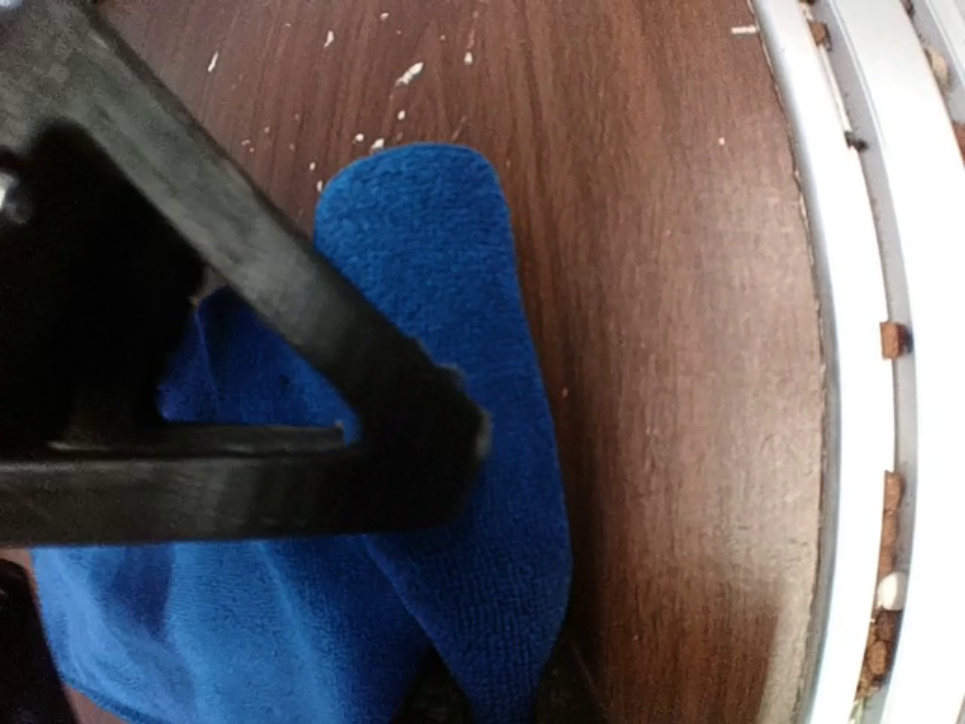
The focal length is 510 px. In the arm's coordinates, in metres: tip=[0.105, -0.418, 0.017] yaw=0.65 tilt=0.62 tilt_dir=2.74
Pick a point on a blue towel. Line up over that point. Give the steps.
Blue towel: at (136, 641)
Going straight down, the gripper lands at: (512, 628)
Offset right in the image: about -0.128 m
Offset up in the image: about -0.033 m
Image right, in the arm's axes = (cos(yaw), sin(yaw)) = (cos(0.65), sin(0.65)) = (0.796, 0.605)
Image up, in the arm's axes = (-sin(yaw), cos(yaw)) = (-0.605, 0.796)
Move = offset right * image right + offset up * image up = -0.128 * (0.796, 0.605) + (-0.033) * (-0.605, 0.796) = (-0.082, -0.104) m
New position = tip + move = (0.105, -0.418) + (-0.082, -0.104) = (0.023, -0.522) m
Length of the move = sqrt((-0.082)^2 + (-0.104)^2) = 0.132 m
Already lined up (within 0.02 m)? 0.132 >= 0.02, so no
